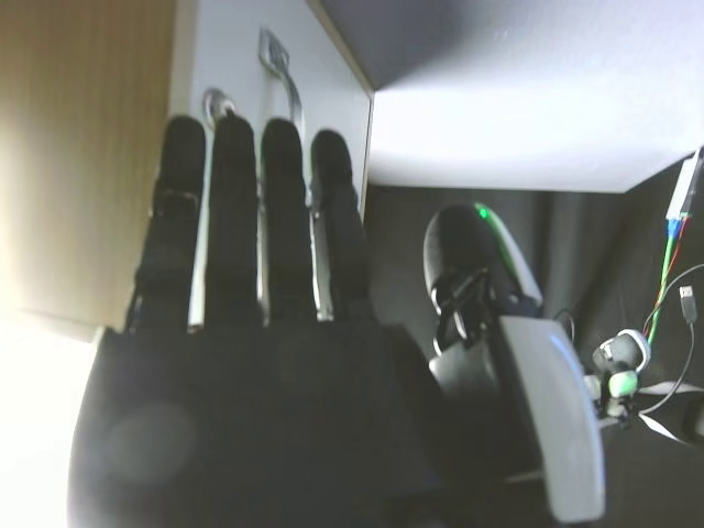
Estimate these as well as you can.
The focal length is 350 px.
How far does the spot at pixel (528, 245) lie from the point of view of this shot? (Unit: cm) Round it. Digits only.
82
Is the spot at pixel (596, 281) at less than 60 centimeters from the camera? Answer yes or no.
No
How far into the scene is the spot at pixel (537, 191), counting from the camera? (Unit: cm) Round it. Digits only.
82
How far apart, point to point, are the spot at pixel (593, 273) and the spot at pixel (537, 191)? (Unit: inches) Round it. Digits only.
9
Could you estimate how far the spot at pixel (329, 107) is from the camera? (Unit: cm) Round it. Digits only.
32
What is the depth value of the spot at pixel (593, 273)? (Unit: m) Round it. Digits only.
0.79
